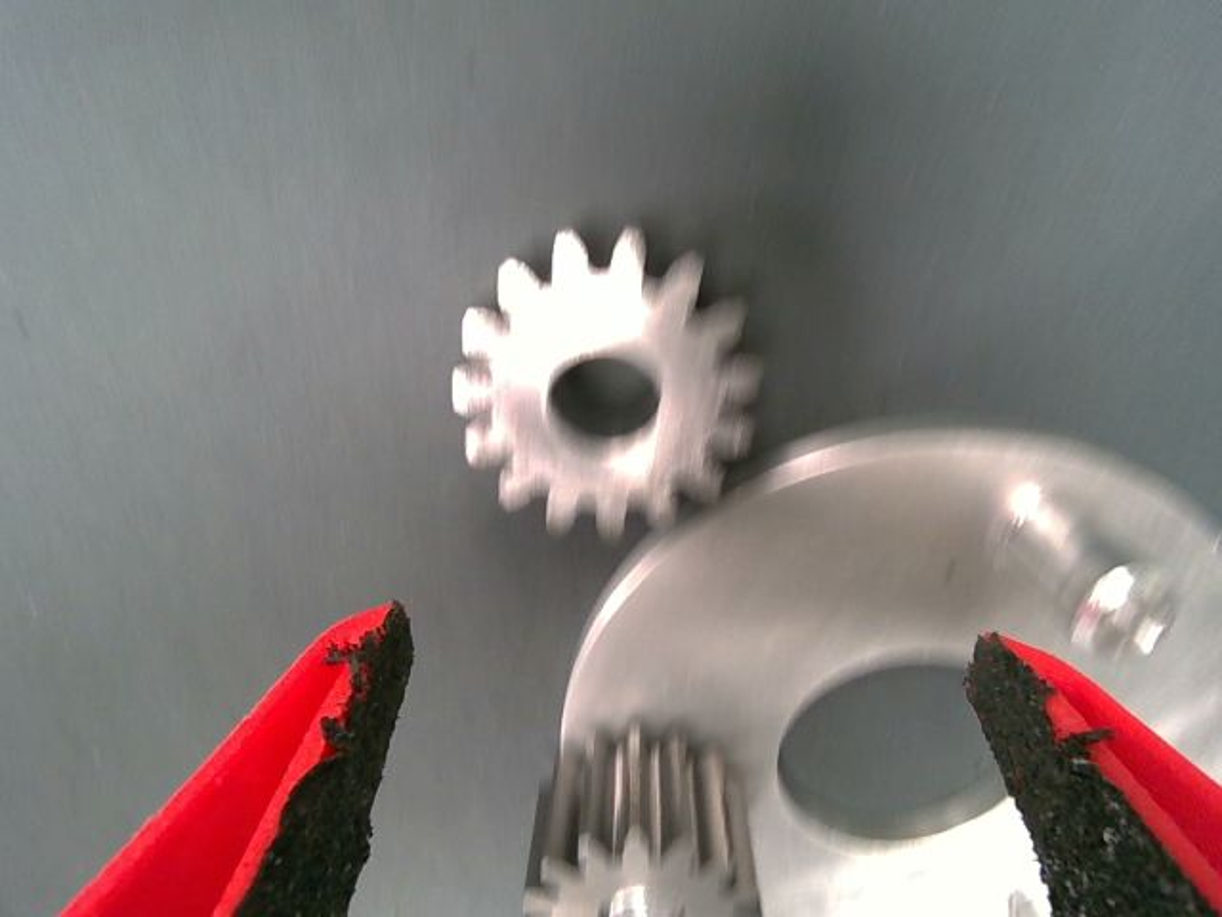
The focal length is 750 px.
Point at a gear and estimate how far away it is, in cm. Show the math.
Pixel: (642, 816)
Edge pixels: (537, 820), (745, 820)
Size in pixels = 745 − 537 = 208 px
True size ≈ 3.8 cm
Distance = focal length × true size ÷ size in pixels = 750 × 3.8 ÷ 208 = 13.7 cm
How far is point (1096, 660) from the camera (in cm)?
13.9
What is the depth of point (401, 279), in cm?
11.6
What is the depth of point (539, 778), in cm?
15.8
